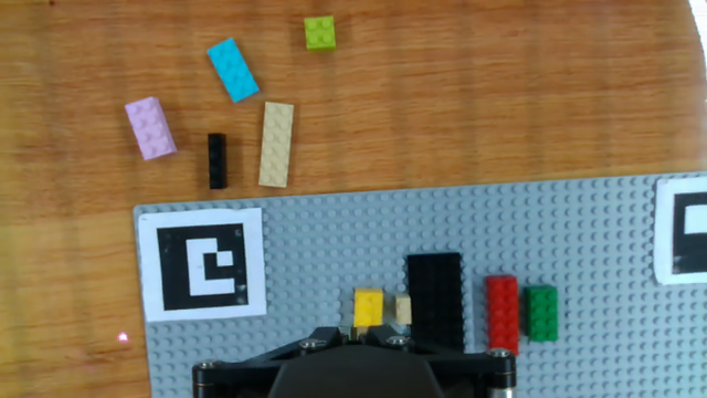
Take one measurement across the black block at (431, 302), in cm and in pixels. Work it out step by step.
Physical size ≈ 3.0 cm
Endpoints: (411, 304), (461, 301)
Size in the image = √((461 - 411)² + (304 - 301)²) = 50 px
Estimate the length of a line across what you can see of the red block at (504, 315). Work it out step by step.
Physical size ≈ 1.8 cm
Endpoints: (487, 315), (518, 315)
Size in the image = 518 - 487 = 31 px
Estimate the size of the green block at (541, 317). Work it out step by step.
Physical size ≈ 3.3 cm
Endpoints: (541, 286), (541, 341)
Size in the image = 341 - 286 = 55 px
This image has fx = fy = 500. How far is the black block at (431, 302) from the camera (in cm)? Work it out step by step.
Depth = focal length · physical size / size in the image = 500 · 3.0 / 50 = 30.0 cm
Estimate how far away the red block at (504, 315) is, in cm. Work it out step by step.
Depth = focal length · physical size / size in the image = 500 · 1.8 / 31 = 29.0 cm
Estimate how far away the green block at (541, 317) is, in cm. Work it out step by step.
Depth = focal length · physical size / size in the image = 500 · 3.3 / 55 = 30.0 cm
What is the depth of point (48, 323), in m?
0.304
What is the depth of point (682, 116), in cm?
30.1
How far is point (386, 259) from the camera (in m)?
0.303
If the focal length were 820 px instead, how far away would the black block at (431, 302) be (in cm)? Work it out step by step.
Depth = focal length · physical size / size in the image = 820 · 3.0 / 50 = 49.2 cm
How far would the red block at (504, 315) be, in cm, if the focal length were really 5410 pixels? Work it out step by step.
Depth = focal length · physical size / size in the image = 5410 · 1.8 / 31 = 314.1 cm
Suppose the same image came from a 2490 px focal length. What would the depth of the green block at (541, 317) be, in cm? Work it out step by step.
Depth = focal length · physical size / size in the image = 2490 · 3.3 / 55 = 149.4 cm
